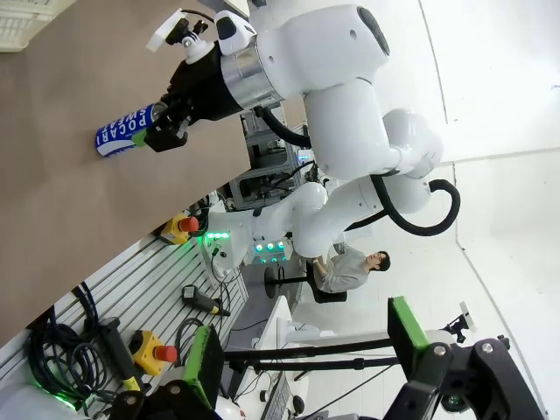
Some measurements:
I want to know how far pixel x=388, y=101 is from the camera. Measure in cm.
The camera is 401.0 cm from pixel x=388, y=101.
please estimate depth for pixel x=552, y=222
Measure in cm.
The depth is 356.1 cm.
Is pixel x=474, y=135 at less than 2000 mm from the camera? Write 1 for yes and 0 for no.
0
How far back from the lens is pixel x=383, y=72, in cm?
I'd estimate 388.4 cm.
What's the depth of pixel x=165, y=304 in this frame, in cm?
It's 76.5 cm away.
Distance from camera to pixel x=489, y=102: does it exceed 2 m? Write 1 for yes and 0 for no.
1
